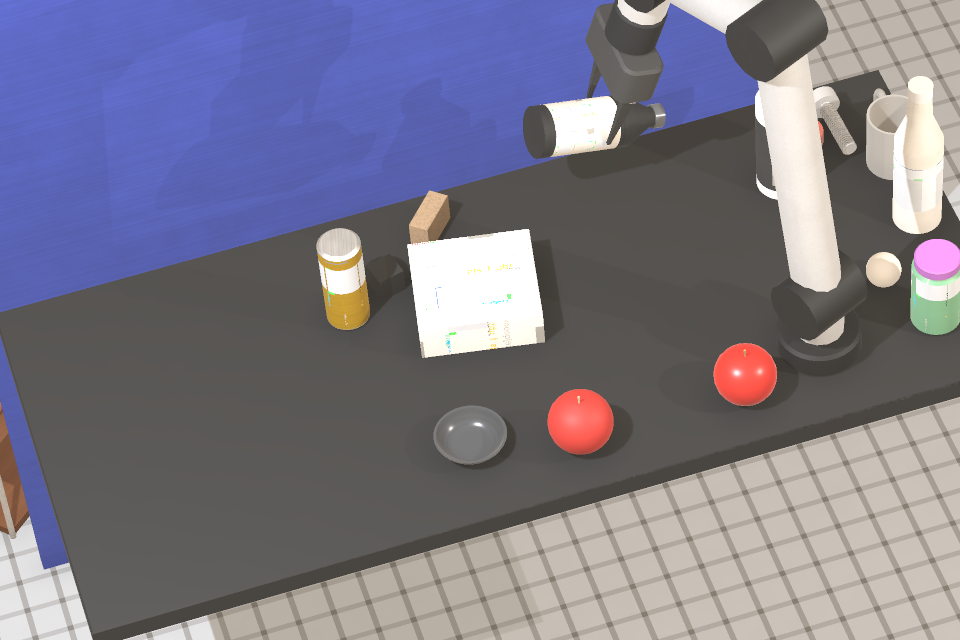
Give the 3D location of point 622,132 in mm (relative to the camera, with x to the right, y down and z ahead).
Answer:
(174, -229, 4697)

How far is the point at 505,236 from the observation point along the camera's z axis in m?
4.682

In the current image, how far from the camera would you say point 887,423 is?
18.519 feet

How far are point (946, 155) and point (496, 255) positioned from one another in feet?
4.936

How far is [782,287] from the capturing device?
4503 mm

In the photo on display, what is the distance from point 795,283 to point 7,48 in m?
1.050

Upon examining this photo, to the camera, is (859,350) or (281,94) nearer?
(859,350)

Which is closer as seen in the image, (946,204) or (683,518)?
(946,204)

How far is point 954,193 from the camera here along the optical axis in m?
5.928

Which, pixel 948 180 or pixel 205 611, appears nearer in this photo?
pixel 205 611

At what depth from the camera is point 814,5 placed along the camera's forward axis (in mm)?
4250

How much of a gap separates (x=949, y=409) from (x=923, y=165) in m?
1.097

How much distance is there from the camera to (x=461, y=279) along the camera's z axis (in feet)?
15.228

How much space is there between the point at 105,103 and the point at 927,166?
3.497 ft

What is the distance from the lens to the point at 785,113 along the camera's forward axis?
4310mm

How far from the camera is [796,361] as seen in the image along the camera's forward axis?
4.563m

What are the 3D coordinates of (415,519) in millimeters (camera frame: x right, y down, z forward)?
(-75, 232, 4475)
